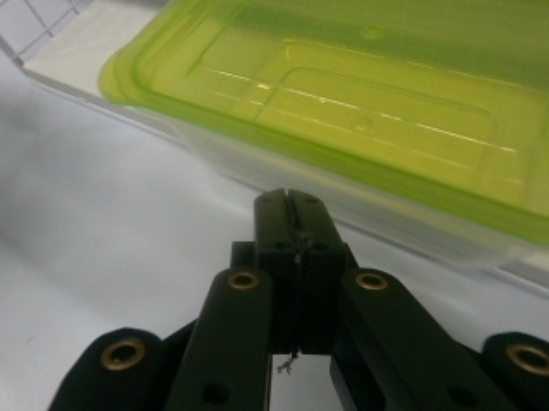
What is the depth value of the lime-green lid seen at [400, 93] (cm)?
17.1 cm
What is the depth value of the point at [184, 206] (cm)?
17.0 cm
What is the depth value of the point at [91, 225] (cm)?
17.1 cm
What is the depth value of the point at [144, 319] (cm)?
14.5 cm
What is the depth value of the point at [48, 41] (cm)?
22.8 cm
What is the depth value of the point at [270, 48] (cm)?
19.7 cm
